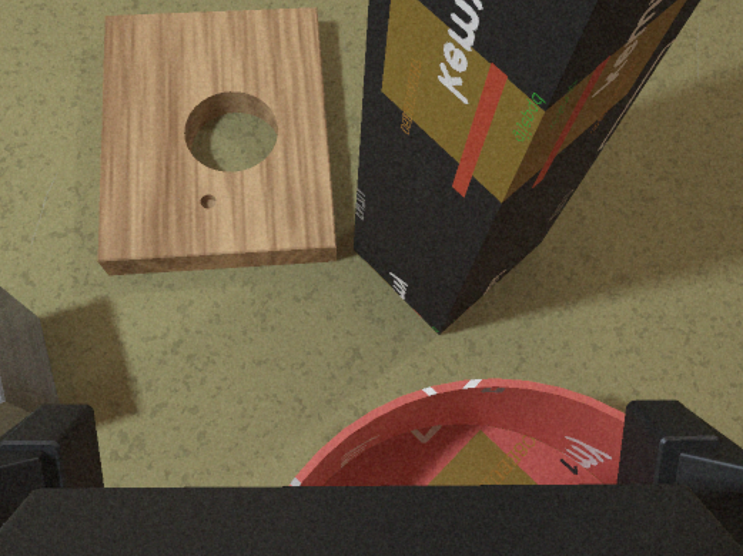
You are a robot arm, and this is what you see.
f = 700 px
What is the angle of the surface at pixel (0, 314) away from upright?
approximately 0 degrees
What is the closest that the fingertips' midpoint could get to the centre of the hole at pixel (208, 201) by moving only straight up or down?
approximately 10.3 cm
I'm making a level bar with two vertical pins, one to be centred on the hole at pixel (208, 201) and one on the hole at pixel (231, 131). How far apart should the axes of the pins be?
approximately 2.7 cm
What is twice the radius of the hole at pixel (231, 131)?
approximately 3.1 cm
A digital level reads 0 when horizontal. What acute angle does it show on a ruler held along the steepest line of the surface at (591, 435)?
approximately 89 degrees
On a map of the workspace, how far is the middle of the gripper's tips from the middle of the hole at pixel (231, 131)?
approximately 12.5 cm
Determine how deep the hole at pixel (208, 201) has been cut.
approximately 0.3 cm
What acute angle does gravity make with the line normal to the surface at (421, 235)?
approximately 90 degrees
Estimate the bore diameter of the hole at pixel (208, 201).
approximately 0.5 cm
